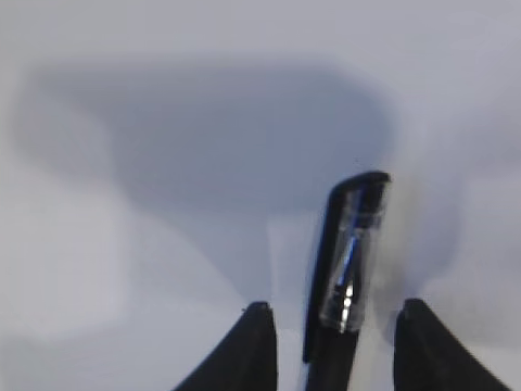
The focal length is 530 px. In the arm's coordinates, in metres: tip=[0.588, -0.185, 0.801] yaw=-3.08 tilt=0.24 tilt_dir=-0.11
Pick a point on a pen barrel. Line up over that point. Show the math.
Pen barrel: pixel (333, 350)
Going straight down, the gripper lands at: (331, 315)
Error right in the image ≈ 0.002 m
Error up in the image ≈ -0.008 m
Image right, in the arm's axes = (cos(yaw), sin(yaw)) = (cos(-3.08), sin(-3.08)) = (-0.998, -0.062)
Image up, in the arm's axes = (-sin(yaw), cos(yaw)) = (0.062, -0.998)
Move = error right × image right + error up × image up = 0.002 × (-0.998, -0.062) + (-0.008) × (0.062, -0.998) = (-0.002, 0.008) m
New position = tip + move = (0.588, -0.185) + (-0.002, 0.008) = (0.586, -0.177) m
Length of the move = √((-0.002)² + 0.008²) = 0.008 m
Lined up before the move (within 0.02 m)? 0.008 < 0.02, so yes
